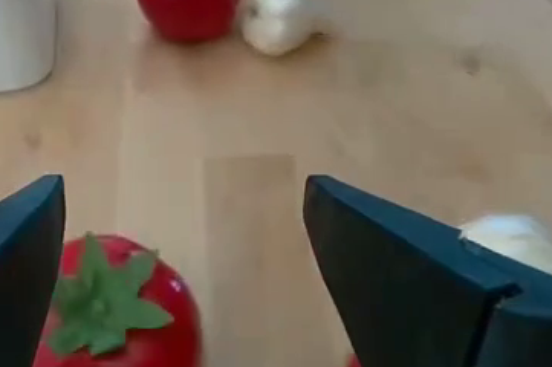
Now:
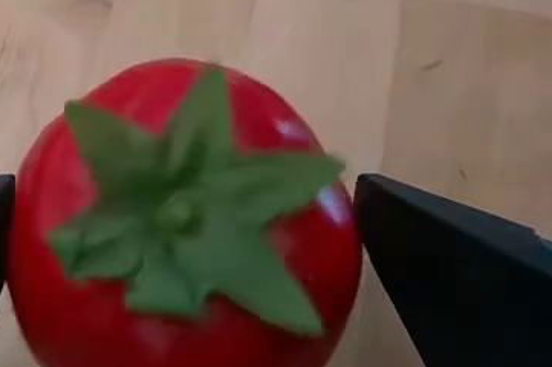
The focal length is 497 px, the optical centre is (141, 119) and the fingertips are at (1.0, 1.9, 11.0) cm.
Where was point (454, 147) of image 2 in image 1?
[249, 241]
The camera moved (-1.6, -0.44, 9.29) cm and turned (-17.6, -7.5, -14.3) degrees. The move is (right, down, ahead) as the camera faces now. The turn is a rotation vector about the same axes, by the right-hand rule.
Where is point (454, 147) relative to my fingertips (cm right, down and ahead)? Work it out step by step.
Same point in image 1: (249, 241)
Lens distortion: small
With the camera's turn undone = (249, 241) rotated by (17.6, 7.5, 14.3) degrees = (299, 120)
Disparity in x = 299 - 454 = -155 px
Pixels from centre = 299 - 141 = 158 px
Depth = (focal length * move right - pixels from centre * move ahead) / disparity = (497 * (-1.6) - 158 * 9.29) / (-155) = (-795.2 - 1467.82) / (-155) = -2263.02 / (-155) = 14.6 cm
Right of the camera = (x - centre x) * depth / focal length = (454 - 141) * 14.6 / 497 = 9.2 cm
Down from the camera = (y - centre y) * depth / focal length = (147 - 119) * 14.6 / 497 = 0.8 cm
From the fingertips = (right, down, depth) - fingertips = (9.2, 0.8, 14.6) - (1.0, 1.9, 11.0) = (8.2, -1.1, 3.6) cm
Would the fingertips close on that exact spot? no
